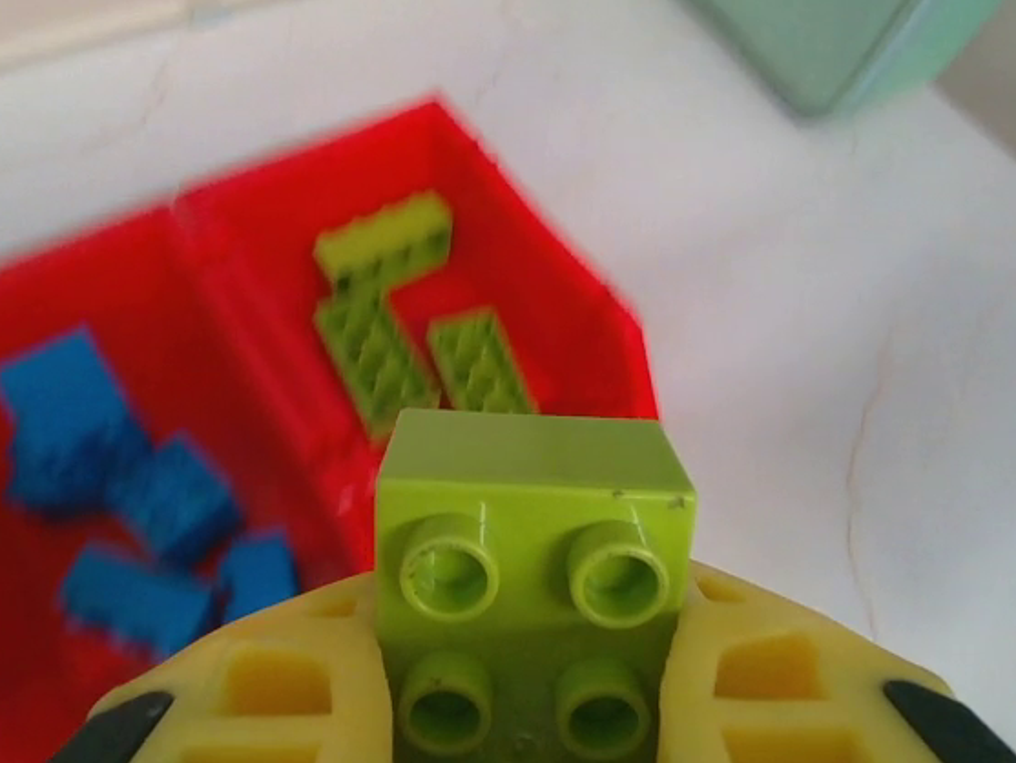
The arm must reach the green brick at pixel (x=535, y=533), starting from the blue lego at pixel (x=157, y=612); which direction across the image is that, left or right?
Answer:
right
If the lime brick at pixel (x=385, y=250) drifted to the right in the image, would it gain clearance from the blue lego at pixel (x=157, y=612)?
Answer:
yes
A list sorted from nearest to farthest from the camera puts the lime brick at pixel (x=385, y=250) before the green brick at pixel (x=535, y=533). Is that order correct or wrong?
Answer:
wrong
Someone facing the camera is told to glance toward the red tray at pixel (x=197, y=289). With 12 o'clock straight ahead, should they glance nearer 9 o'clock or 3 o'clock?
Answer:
3 o'clock
